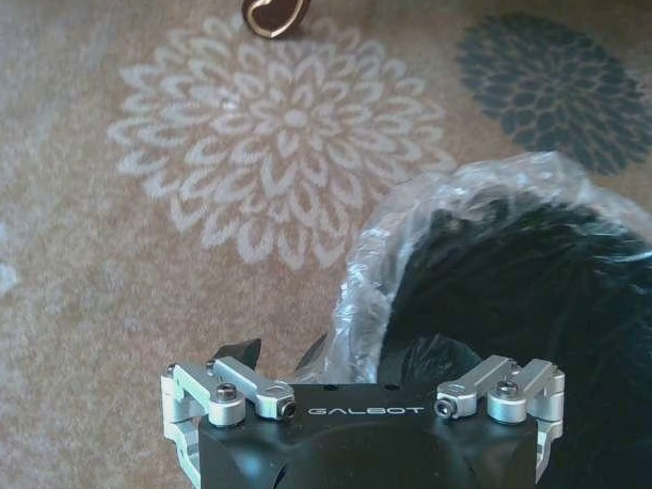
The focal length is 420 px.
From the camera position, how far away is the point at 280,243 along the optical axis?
1.589 ft

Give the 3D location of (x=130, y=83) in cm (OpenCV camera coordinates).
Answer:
(-25.2, -20.8, 54.6)

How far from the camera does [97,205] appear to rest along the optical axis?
18.18 inches

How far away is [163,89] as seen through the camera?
553mm

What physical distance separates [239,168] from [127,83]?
0.190 metres

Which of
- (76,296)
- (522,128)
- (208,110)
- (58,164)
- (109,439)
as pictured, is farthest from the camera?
(522,128)

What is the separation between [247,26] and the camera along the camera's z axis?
638 millimetres

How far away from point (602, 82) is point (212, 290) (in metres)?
0.773

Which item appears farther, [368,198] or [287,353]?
[368,198]

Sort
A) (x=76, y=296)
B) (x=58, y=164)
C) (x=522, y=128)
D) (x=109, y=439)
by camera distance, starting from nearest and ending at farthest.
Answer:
(x=109, y=439)
(x=76, y=296)
(x=58, y=164)
(x=522, y=128)

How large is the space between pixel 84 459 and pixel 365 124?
501 mm

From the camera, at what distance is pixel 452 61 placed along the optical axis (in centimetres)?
69.7

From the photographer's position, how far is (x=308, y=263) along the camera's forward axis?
480 millimetres

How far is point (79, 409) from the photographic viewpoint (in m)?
0.371

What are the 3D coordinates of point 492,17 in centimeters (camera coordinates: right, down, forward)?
(31.0, -42.2, 78.0)

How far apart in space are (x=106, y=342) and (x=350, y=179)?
33.3 centimetres

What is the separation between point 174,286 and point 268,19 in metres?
0.415

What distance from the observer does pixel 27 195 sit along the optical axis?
451mm

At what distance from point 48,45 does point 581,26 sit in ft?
3.039

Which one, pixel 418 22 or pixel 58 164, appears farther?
pixel 418 22

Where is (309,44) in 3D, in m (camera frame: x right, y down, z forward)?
(-0.024, -0.307, 0.647)

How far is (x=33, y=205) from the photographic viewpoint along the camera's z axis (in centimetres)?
44.7

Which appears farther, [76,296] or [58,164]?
[58,164]
